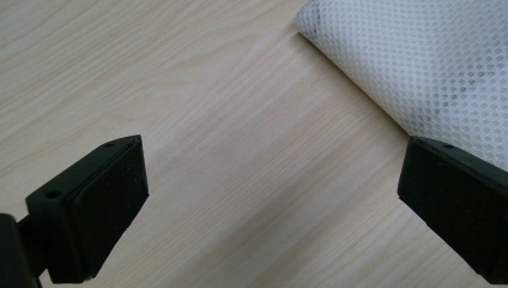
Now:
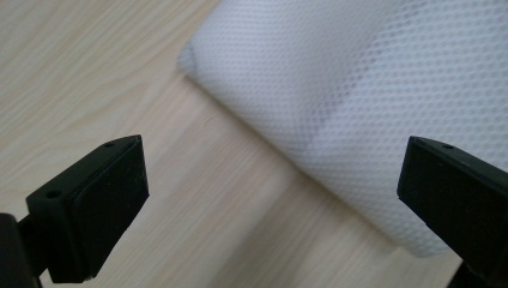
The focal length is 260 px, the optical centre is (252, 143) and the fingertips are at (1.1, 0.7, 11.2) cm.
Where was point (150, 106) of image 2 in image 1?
[258, 58]
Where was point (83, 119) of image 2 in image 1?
[190, 61]
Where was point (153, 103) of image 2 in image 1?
[262, 56]
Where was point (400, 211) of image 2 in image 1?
out of view
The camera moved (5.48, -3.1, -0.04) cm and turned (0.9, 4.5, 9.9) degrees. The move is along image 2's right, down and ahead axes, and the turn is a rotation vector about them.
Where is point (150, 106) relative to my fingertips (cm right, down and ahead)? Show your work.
Match in image 1: (258, 58)
Lens distortion: small
Without the rotation = (258, 58) rotated by (-0.9, -4.5, -9.9) degrees = (223, 64)
Shift in x = 223 − 150 = 73 px
Pixels from centre = 223 − 252 = -29 px
Depth = (focal length × move right − pixels from centre × move ahead) ÷ shift = (260 × 5.48 − (-29) × (-0.04)) ÷ 73 = (1424.8 − 1.16) ÷ 73 = 1423.64 ÷ 73 = 19.5 cm
Right of the camera = (x − centre x) × depth ÷ focal length = (150 − 252) × 19.5 ÷ 260 = -7.7 cm
Down from the camera = (y − centre y) × depth ÷ focal length = (106 − 143) × 19.5 ÷ 260 = -2.8 cm
From the fingertips = (right, down, depth) − fingertips = (-7.7, -2.8, 19.5) − (1.1, 0.7, 11.2) = (-8.8, -3.5, 8.3) cm
Between the fingers? no
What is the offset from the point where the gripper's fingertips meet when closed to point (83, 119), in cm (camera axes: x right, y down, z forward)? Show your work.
Match in image 1: (190, 61)
Lens distortion: small
Without the rotation = (190, 61) rotated by (-0.9, -4.5, -9.9) degrees = (155, 77)
Shift in x = 155 − 83 = 72 px
Pixels from centre = 155 − 252 = -97 px
Depth = (focal length × move right − pixels from centre × move ahead) ÷ shift = (260 × 5.48 − (-97) × (-0.04)) ÷ 72 = (1424.8 − 3.88) ÷ 72 = 1420.92 ÷ 72 = 19.7 cm
Right of the camera ≈ -13.0 cm
Down from the camera ≈ -1.8 cm
From the fingertips = (right, down, depth) − fingertips = (-13.0, -1.8, 19.7) − (1.1, 0.7, 11.2) = (-14.1, -2.5, 8.5) cm
Between the fingers? no
